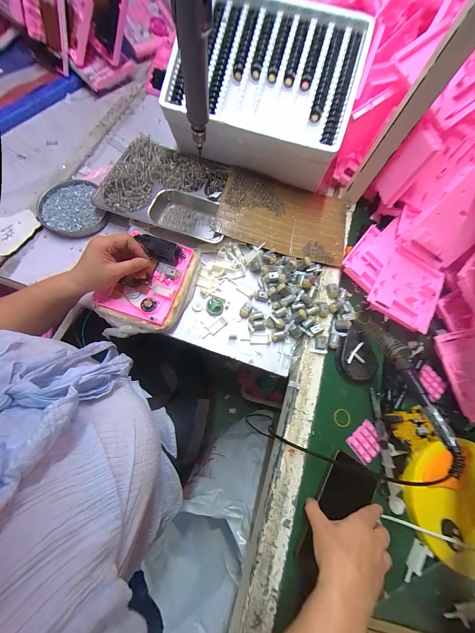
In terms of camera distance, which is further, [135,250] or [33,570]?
[135,250]

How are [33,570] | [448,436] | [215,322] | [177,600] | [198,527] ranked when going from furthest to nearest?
[198,527] → [177,600] → [215,322] → [448,436] → [33,570]

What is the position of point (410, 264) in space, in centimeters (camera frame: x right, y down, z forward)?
(36.6, -11.0, 46.4)

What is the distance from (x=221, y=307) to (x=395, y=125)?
0.453 meters

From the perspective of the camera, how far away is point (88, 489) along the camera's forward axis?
17.3 cm

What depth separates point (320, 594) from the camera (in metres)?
0.239

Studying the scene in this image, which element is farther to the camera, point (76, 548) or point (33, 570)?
point (76, 548)

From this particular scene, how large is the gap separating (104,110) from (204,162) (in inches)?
13.46

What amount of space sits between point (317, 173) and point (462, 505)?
2.195 ft

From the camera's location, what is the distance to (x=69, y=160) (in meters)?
0.522

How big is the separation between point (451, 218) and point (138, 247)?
22.95 inches

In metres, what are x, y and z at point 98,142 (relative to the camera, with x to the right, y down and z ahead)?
(-0.347, -0.435, 0.548)

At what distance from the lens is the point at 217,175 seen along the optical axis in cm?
50.4

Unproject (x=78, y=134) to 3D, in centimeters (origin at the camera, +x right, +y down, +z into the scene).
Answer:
(-40.0, -45.9, 55.2)

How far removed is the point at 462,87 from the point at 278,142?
33.6 cm

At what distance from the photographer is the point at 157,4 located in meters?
0.650

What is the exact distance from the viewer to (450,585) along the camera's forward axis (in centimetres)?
33.6

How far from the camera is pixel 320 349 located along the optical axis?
41.7cm

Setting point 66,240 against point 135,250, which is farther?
point 66,240

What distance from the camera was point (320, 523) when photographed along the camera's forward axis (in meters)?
0.301

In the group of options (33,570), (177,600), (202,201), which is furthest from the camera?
(177,600)

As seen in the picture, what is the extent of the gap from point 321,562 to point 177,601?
59.3 cm

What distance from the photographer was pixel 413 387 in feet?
0.964
